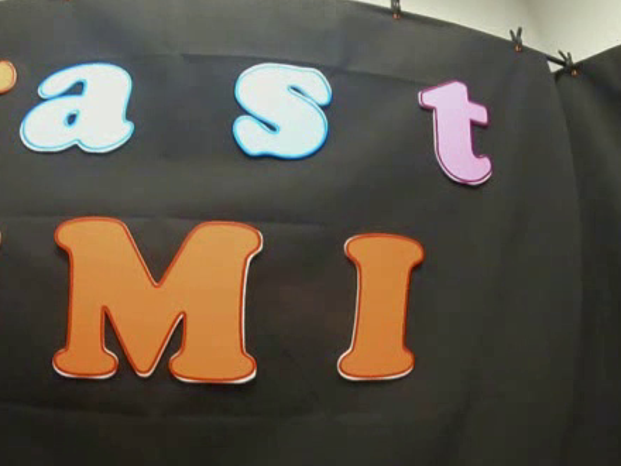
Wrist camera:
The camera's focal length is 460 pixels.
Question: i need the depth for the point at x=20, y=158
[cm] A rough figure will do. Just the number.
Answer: 74

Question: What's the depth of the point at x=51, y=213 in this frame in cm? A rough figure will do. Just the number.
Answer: 74

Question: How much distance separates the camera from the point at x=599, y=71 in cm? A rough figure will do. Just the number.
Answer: 104

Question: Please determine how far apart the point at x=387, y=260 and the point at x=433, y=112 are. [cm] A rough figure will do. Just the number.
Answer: 42

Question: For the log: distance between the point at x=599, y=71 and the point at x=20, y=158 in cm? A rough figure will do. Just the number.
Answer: 147

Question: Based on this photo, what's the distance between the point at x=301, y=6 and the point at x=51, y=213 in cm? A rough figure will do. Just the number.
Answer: 78

